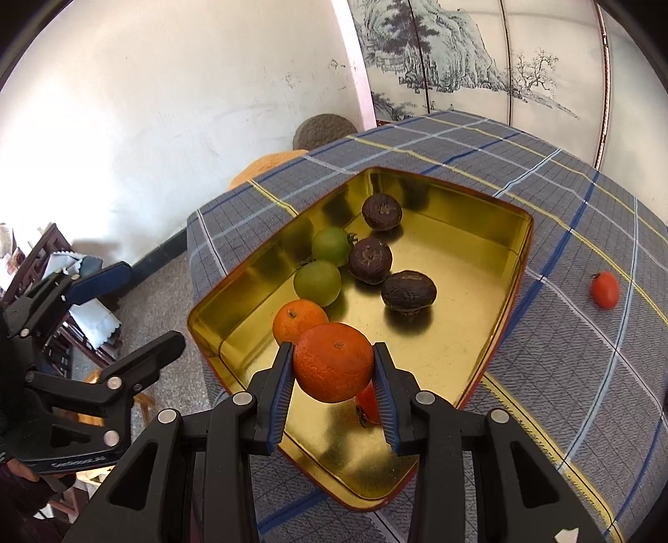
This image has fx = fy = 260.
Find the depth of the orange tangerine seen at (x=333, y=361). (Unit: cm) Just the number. 10.0
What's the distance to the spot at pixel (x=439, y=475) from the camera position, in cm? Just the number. 4.4
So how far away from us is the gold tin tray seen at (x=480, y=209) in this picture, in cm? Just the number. 19.6
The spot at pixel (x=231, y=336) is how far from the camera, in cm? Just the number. 20.7
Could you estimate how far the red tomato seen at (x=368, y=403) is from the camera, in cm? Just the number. 13.0
